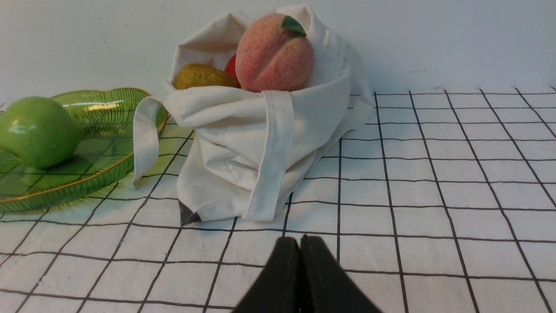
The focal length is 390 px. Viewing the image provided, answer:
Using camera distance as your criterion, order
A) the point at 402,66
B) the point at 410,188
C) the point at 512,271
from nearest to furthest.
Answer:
the point at 512,271
the point at 410,188
the point at 402,66

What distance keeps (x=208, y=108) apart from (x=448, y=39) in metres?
0.342

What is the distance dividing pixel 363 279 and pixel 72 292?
23.2 cm

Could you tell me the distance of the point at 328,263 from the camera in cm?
9.7

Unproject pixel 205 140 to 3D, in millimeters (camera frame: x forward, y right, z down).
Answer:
(408, -84, -24)

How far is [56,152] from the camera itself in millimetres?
457

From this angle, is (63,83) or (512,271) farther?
(63,83)

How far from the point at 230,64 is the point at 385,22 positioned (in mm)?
212

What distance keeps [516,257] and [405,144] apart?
178 millimetres

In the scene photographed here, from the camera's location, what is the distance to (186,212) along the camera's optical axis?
35.9cm

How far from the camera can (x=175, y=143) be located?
495 mm

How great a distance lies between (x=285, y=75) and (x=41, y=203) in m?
0.260

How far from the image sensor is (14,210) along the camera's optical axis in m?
0.370

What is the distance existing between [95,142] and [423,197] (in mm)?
405

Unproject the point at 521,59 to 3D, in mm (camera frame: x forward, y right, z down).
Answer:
(533, 316, -140)

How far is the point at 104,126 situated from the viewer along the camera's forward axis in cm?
54.0

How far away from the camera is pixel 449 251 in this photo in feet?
1.069

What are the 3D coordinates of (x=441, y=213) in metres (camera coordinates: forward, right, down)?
(0.363, 0.142, 0.046)

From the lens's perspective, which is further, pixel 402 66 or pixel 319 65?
pixel 402 66

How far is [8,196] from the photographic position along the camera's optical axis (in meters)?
0.426

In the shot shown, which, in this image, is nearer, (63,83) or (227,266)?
(227,266)

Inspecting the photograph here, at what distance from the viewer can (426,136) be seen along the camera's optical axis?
470 millimetres

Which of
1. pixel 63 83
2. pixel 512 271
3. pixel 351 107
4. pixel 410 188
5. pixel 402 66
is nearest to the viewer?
pixel 512 271
